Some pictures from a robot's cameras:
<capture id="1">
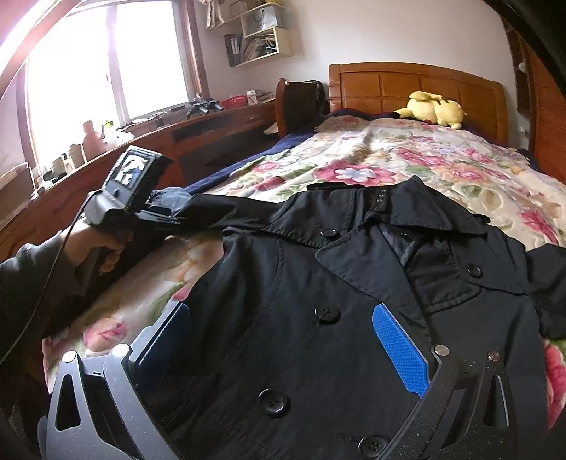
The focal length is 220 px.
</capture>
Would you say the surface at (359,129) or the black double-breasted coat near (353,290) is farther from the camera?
the surface at (359,129)

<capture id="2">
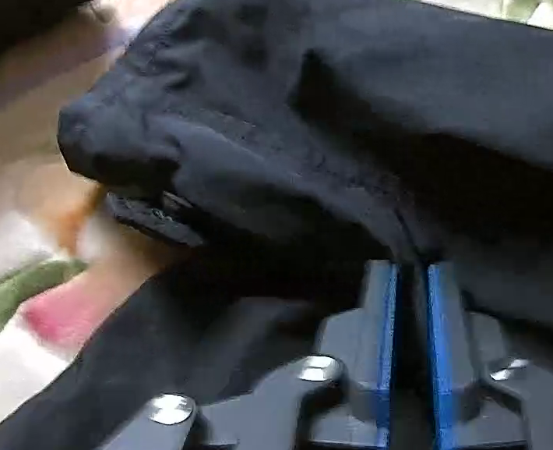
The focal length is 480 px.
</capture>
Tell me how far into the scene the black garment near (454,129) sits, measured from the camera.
approx. 5.2 inches

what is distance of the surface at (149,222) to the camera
approx. 6.6 inches

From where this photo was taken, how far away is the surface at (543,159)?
approx. 4.7 inches

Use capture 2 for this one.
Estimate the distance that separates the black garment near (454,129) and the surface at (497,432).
approx. 3.6 inches

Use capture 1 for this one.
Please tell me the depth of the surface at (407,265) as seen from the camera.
approx. 9.8 inches

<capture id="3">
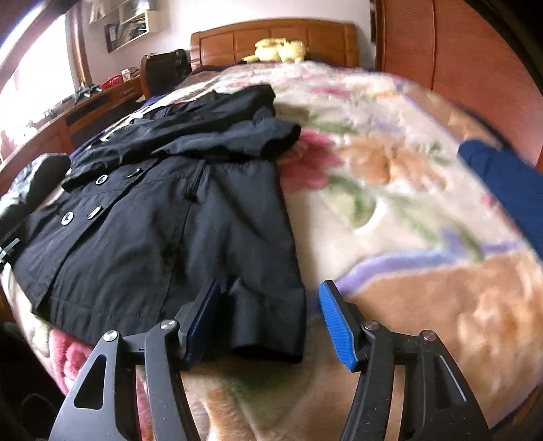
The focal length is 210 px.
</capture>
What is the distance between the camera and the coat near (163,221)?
approx. 6.6 inches

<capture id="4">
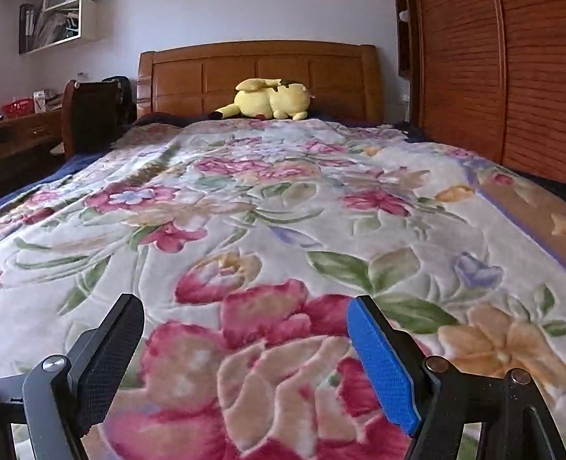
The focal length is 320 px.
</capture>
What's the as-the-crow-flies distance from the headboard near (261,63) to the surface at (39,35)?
approx. 62.2 inches

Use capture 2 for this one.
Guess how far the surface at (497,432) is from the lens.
approx. 2.6 inches

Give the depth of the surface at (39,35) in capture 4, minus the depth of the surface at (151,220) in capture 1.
45.2 inches

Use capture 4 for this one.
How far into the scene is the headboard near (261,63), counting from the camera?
approx. 72.5 inches

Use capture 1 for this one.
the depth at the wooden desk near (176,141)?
approx. 42.0 inches

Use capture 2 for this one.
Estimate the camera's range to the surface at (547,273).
approx. 4.9 inches

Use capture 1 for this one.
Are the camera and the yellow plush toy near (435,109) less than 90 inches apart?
yes

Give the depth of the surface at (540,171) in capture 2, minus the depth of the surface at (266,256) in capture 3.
-0.8 inches

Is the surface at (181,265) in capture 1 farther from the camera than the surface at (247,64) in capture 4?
no

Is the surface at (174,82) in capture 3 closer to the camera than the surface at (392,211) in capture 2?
no

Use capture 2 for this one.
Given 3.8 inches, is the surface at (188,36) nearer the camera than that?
no

